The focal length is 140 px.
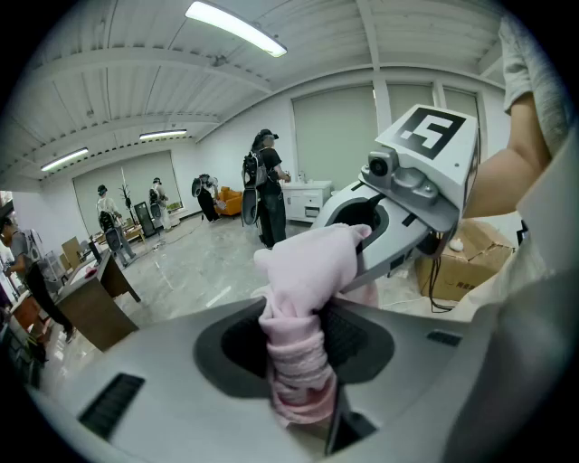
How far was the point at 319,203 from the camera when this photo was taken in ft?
7.417

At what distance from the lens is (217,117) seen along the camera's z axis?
9.637 feet

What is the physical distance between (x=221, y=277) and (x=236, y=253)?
1.703 feet

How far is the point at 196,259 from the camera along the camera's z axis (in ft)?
6.383

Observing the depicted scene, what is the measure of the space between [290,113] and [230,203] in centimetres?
257.5

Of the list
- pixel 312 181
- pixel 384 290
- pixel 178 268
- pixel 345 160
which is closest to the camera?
pixel 384 290

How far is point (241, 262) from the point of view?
1.818 meters

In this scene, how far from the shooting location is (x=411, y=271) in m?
1.261

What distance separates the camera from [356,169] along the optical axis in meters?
2.234

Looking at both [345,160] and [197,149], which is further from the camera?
[197,149]

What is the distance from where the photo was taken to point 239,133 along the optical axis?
312.2 cm

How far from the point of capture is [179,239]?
2770 millimetres

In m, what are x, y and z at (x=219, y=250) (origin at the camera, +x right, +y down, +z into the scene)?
(-1.209, 0.332, 2.183)

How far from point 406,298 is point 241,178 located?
4304 mm

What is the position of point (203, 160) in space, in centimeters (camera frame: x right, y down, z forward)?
(-329.3, -267.3, 435.1)

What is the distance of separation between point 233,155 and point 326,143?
265.6 cm

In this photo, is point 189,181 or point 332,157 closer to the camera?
point 332,157
